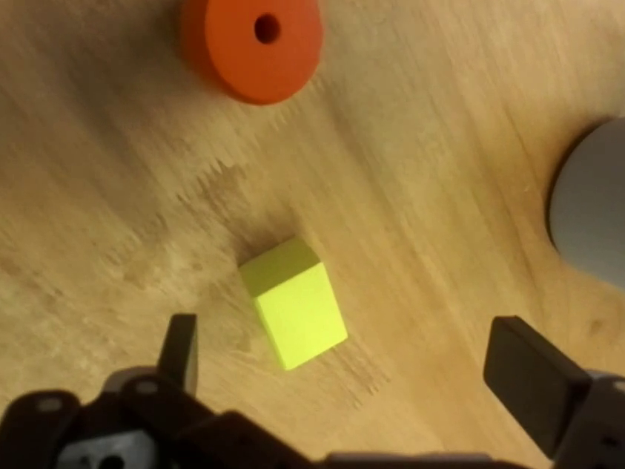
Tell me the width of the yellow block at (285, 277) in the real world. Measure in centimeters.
2.8 cm
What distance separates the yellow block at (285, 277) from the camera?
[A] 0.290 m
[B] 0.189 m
B
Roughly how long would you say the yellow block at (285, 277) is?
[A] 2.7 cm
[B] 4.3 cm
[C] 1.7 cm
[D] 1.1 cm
B
